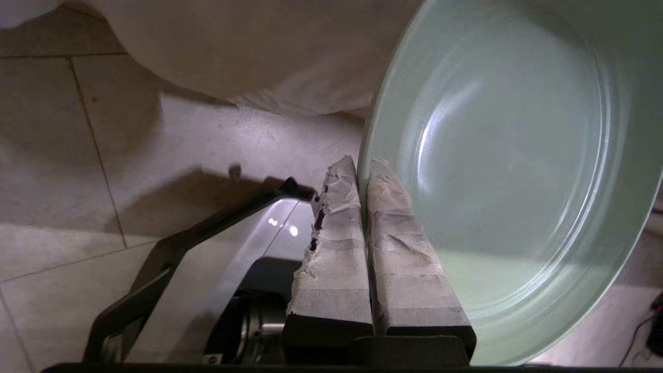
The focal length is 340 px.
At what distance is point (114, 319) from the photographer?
419mm

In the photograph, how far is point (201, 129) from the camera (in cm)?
62.5

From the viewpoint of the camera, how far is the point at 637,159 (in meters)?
0.193

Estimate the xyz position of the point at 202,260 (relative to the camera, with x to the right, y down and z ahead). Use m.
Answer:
(-0.173, 0.092, 0.445)

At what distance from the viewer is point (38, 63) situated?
486mm

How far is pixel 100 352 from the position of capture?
0.427 metres

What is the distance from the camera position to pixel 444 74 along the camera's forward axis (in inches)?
6.04

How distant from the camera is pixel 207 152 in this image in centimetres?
64.2

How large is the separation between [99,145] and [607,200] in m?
0.657

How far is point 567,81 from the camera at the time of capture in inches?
7.09

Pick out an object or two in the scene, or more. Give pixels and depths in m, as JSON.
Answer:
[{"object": "mint-green plate", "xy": [518, 171], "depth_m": 0.187}]

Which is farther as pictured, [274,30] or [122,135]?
[122,135]

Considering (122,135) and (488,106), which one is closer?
(488,106)

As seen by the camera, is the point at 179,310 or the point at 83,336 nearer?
the point at 179,310

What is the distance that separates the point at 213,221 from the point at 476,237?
370 millimetres

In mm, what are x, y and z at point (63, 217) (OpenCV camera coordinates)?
(-443, 43, 546)

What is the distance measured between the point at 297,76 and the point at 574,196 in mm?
254

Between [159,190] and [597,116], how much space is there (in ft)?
2.076
